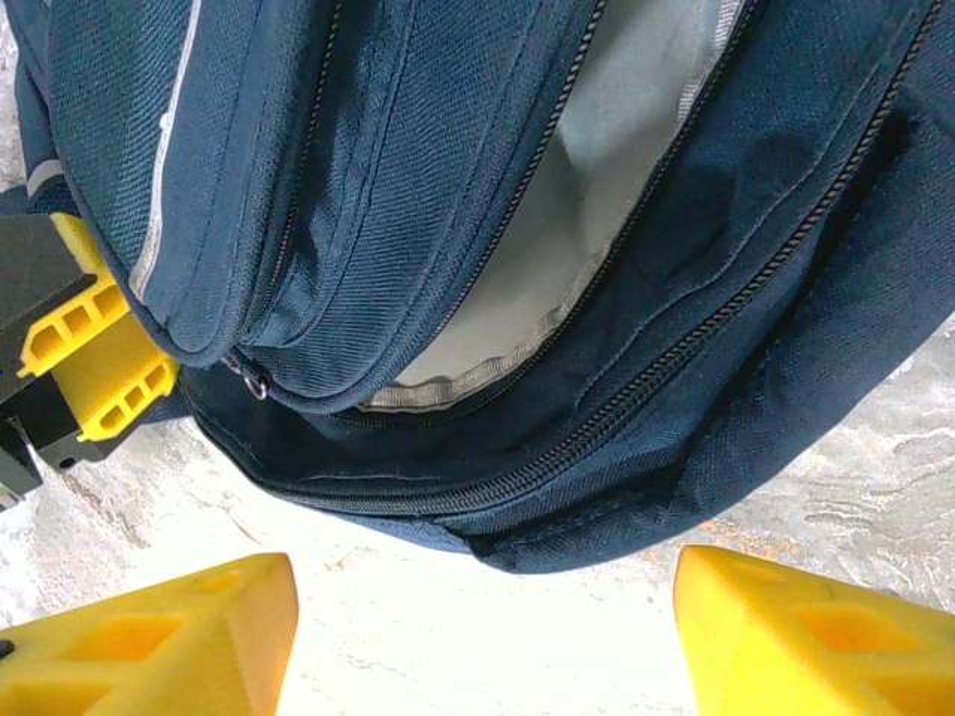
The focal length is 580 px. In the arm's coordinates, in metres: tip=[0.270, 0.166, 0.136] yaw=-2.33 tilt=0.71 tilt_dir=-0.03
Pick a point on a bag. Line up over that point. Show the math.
Bag: at (509, 279)
Going straight down, the gripper lands at: (600, 515)
Error right in the image ~ -0.032 m
Error up in the image ~ 0.065 m
Image right, in the arm's axes = (cos(yaw), sin(yaw)) = (cos(-2.33), sin(-2.33)) = (-0.688, -0.725)
Image up, in the arm's axes = (-sin(yaw), cos(yaw)) = (0.725, -0.688)
Move = error right * image right + error up * image up = -0.032 * (-0.688, -0.725) + 0.065 * (0.725, -0.688) = (0.069, -0.022) m
Target = tip + move = (0.270, 0.166) + (0.069, -0.022) = (0.339, 0.144) m
Distance to move = sqrt(0.069**2 + (-0.022)**2) = 0.072 m
Lined up before moving (within 0.02 m)? 0.072 >= 0.02, so no
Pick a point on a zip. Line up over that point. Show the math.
Zip: at (523, 481)
Going straight down, the gripper lands at: (600, 515)
Error right in the image ~ -0.012 m
Error up in the image ~ 0.011 m
Image right, in the arm's axes = (cos(yaw), sin(yaw)) = (cos(-2.33), sin(-2.33)) = (-0.688, -0.725)
Image up, in the arm's axes = (-sin(yaw), cos(yaw)) = (0.725, -0.688)
Move = error right * image right + error up * image up = -0.012 * (-0.688, -0.725) + 0.011 * (0.725, -0.688) = (0.016, 0.001) m
Target = tip + move = (0.270, 0.166) + (0.016, 0.001) = (0.286, 0.167) m
Distance to move = sqrt(0.016**2 + 0.001**2) = 0.016 m
Lined up before moving (within 0.02 m)? 0.016 < 0.02, so yes
